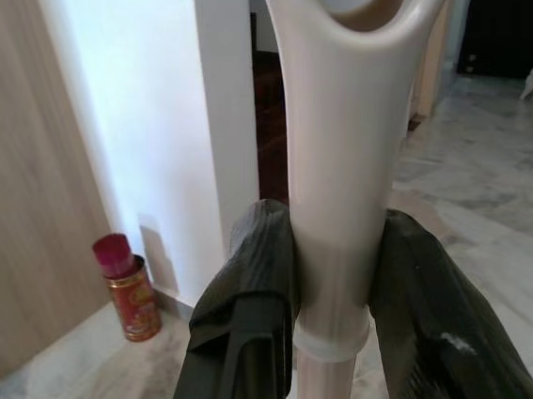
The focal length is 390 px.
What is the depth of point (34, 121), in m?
0.86
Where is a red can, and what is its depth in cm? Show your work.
Position in the image: (127, 285)
Edges: (110, 293), (148, 279)
Size in the image = sqrt((148 - 110)^2 + (293 - 279)^2) = 40 px
True size: about 9.5 cm
Depth = focal length * true size / size in the image = 390 * 9.5 / 40 = 92.6 cm
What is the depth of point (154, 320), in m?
1.01
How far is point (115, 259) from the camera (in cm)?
90.4
